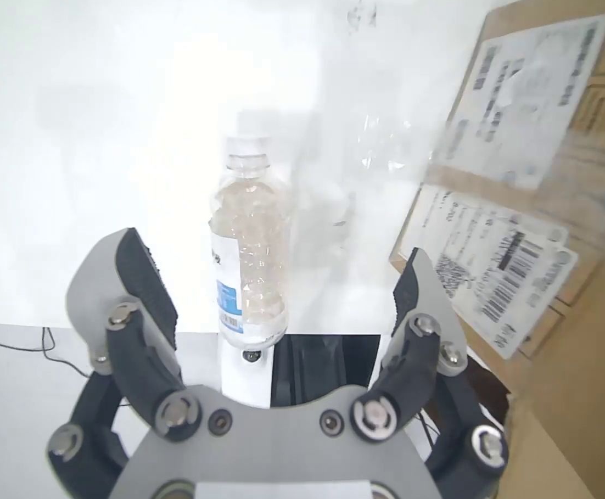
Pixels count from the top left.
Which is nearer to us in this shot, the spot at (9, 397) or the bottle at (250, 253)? The bottle at (250, 253)
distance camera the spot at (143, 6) ~0.154m
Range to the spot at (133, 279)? ~0.091m
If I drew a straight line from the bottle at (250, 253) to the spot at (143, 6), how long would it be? ~0.187m
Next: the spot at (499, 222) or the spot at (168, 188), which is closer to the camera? The spot at (499, 222)
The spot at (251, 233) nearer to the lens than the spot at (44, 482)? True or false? True
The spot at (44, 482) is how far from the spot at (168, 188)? ~2.316m
